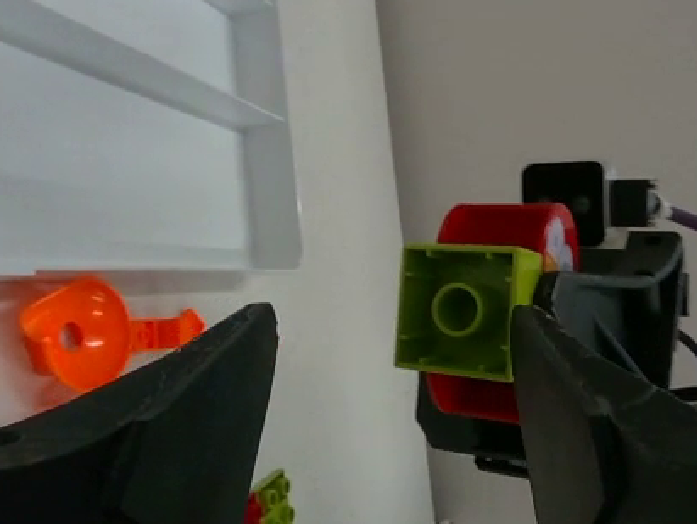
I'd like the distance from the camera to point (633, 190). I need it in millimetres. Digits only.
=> 298
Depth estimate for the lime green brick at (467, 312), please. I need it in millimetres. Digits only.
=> 171
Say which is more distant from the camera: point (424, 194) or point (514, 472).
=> point (424, 194)
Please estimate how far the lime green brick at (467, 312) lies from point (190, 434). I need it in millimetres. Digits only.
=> 92
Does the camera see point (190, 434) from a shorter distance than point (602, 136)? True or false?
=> true
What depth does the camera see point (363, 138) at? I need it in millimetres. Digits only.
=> 689
